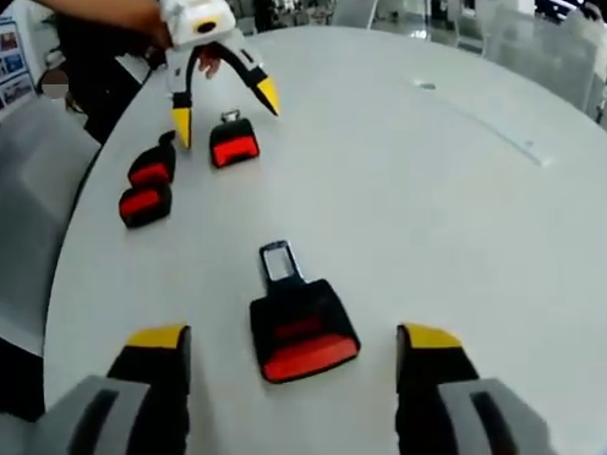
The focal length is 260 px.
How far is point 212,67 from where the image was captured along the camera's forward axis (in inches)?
11.46

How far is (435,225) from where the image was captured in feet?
0.60

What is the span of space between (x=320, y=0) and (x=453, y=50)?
17.443ft

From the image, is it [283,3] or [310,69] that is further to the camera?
[283,3]

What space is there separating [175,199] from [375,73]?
1.465 feet

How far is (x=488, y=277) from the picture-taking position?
0.15 meters

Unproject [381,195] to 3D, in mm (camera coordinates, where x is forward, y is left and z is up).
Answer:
(209, -66, 27)

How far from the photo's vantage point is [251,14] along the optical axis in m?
4.21

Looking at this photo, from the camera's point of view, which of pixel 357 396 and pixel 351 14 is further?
pixel 351 14

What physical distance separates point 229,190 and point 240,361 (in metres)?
0.16

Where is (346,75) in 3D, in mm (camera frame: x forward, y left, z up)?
(444, -93, 300)

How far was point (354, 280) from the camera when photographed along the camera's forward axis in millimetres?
161

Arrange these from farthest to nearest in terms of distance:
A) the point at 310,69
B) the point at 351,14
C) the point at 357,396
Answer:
the point at 351,14, the point at 310,69, the point at 357,396

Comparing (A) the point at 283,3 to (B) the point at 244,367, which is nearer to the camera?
(B) the point at 244,367

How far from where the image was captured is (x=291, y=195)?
22.1 centimetres

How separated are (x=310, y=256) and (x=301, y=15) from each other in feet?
19.31

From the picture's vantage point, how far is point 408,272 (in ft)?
0.53

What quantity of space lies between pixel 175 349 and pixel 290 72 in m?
0.57

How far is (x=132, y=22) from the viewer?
0.659 ft

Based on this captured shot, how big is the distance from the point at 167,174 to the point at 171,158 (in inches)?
1.39

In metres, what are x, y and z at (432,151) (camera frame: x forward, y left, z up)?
(0.247, -0.142, 0.080)

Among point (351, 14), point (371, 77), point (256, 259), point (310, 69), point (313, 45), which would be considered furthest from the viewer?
point (351, 14)

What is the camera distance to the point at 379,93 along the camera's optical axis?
1.199 feet
